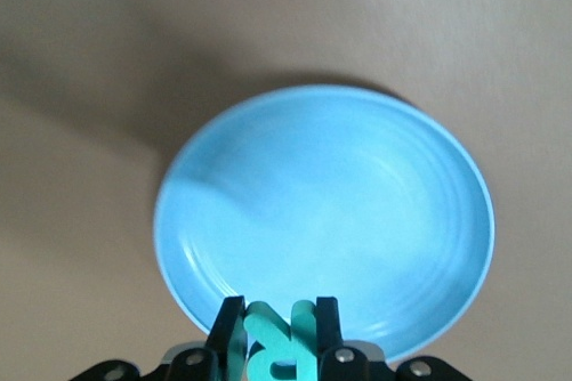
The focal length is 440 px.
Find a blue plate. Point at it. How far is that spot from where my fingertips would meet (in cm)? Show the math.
Where the fingertips would meet: pixel (280, 318), depth ~ 16.4 cm
Blue plate: pixel (328, 191), depth ~ 26.0 cm
Ahead = object depth - fingertip depth = 26.0 - 16.4 = 9.6 cm
Right of the fingertips ~ 2.2 cm
Down from the fingertips ~ -4.0 cm
Total distance = sqrt(ahead**2 + right**2 + down**2) = sqrt(9.6**2 + 2.2**2 + (-4.0)**2) = 10.6 cm
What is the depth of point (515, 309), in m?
0.30
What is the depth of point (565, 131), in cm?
25.0
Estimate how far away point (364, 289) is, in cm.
28.6
